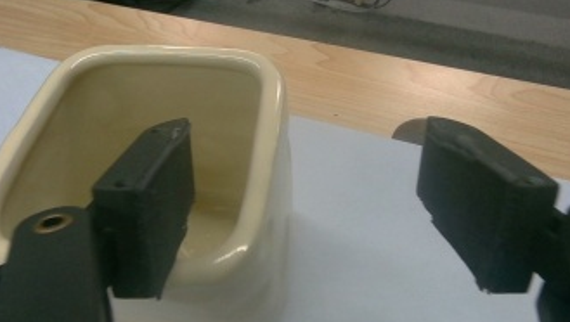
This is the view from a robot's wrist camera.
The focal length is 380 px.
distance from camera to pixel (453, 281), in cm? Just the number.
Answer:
19.0
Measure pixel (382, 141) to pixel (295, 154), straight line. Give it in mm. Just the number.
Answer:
56
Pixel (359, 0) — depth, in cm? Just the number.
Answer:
148.0
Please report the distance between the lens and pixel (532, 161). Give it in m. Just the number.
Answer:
0.253
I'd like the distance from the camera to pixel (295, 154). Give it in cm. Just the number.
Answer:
23.5
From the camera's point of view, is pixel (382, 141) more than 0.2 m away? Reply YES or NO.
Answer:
YES
